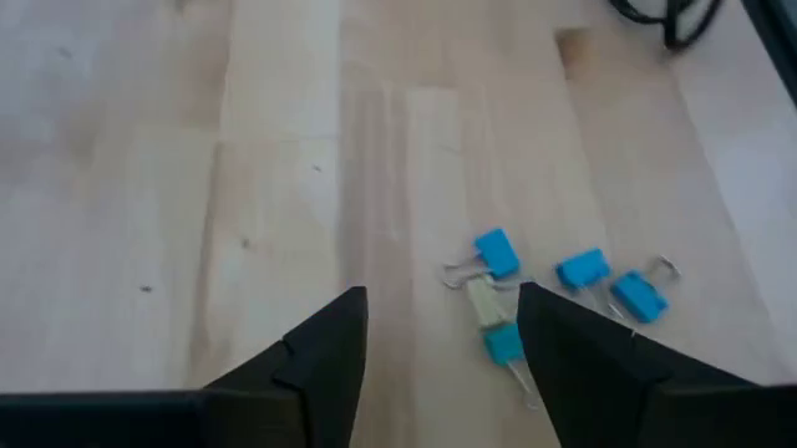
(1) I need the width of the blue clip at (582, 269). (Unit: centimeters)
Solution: 1.0 cm
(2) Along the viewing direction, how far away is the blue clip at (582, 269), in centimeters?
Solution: 12.9 cm
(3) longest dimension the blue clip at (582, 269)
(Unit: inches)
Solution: 0.6 in
